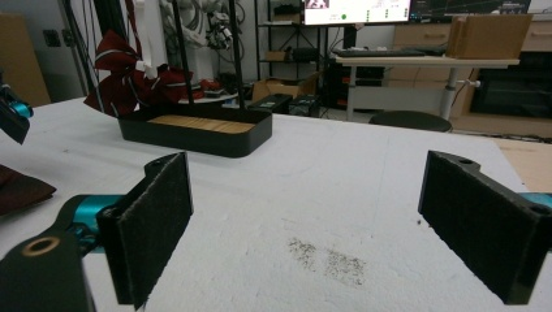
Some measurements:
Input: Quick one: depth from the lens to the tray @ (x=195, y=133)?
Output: roughly 330 mm
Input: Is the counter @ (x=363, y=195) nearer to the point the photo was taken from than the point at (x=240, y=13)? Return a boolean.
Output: true
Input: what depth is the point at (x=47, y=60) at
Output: roughly 1954 mm
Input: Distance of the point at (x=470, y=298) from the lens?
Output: roughly 152 mm
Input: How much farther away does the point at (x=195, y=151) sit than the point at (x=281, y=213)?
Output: roughly 115 mm
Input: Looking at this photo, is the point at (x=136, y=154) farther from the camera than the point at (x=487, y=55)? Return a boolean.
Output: false
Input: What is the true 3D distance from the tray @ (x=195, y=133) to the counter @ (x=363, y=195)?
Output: roughly 198 mm
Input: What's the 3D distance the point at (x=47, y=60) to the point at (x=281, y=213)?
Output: roughly 2454 mm
